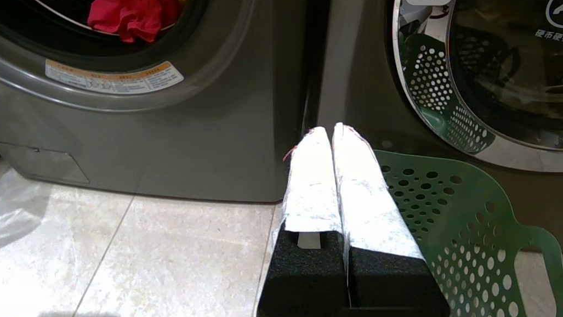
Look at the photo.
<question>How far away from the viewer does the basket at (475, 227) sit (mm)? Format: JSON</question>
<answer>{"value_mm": 573}</answer>
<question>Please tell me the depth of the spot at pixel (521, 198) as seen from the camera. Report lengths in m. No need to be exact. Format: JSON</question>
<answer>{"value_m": 0.62}</answer>
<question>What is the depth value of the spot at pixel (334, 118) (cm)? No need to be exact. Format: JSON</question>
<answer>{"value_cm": 58}</answer>
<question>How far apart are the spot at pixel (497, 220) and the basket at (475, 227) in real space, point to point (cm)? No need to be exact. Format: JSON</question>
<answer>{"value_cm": 6}</answer>
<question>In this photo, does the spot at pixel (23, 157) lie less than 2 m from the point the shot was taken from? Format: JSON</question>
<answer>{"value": true}</answer>
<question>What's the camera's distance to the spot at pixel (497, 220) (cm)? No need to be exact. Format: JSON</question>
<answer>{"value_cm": 52}</answer>
